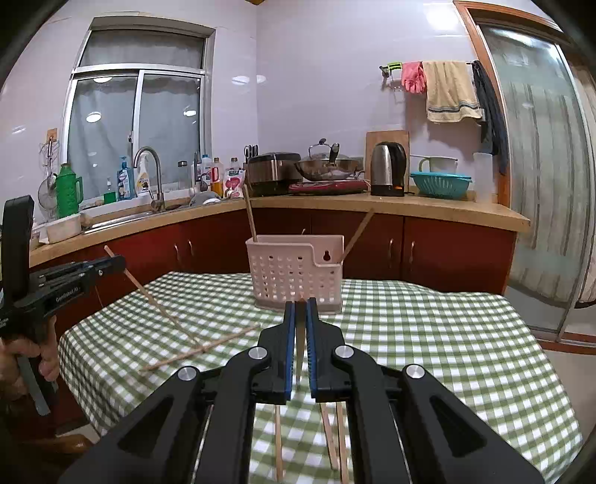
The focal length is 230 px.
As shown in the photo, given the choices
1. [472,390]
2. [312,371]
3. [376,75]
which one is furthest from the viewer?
[376,75]

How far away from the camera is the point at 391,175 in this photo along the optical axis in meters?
0.82

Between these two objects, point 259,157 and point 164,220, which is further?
point 259,157

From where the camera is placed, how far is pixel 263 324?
41.8 cm

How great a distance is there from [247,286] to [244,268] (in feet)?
1.78

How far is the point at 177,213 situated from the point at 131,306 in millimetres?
439

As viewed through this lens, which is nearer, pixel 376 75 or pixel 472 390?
pixel 472 390

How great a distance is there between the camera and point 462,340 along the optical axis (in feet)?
0.99

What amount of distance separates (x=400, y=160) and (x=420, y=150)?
1.271ft

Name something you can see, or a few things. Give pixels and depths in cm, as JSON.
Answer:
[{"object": "table", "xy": [428, 334], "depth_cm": 33.7}]

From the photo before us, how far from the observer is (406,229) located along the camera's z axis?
0.65m

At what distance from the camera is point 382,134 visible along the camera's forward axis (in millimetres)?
1082

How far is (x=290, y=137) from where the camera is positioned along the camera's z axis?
4.937 ft

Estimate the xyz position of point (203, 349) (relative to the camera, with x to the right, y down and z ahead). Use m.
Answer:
(-0.165, 0.167, 0.342)

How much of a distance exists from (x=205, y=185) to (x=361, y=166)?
0.95 metres

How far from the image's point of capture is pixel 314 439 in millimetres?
186

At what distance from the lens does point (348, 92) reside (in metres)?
1.14

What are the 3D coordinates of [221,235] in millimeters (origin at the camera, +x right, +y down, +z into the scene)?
(-350, -71, 976)
